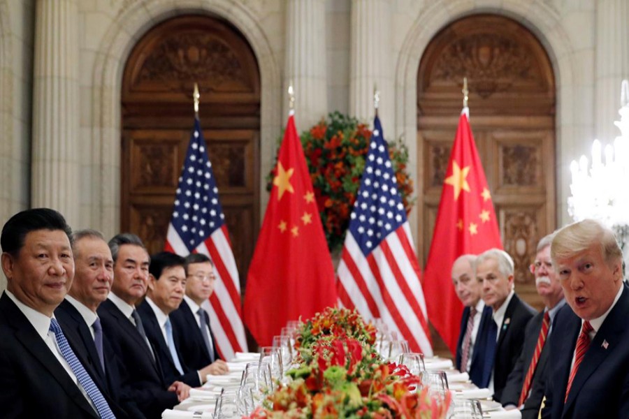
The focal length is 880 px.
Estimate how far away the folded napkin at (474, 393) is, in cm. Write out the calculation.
Edges: (453, 393), (491, 393)
Physical size ≈ 19.8 cm
Size in pixels = 491 - 453 = 38 px
Distance from the camera = focal length × physical size / size in pixels = 880 × 19.8 / 38 = 458.5 cm
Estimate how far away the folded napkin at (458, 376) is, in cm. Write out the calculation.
Edges: (447, 376), (468, 375)
Physical size ≈ 13.3 cm
Size in pixels = √((468 - 447)² + (376 - 375)²) = 21 px
Distance from the camera = focal length × physical size / size in pixels = 880 × 13.3 / 21 = 557.3 cm
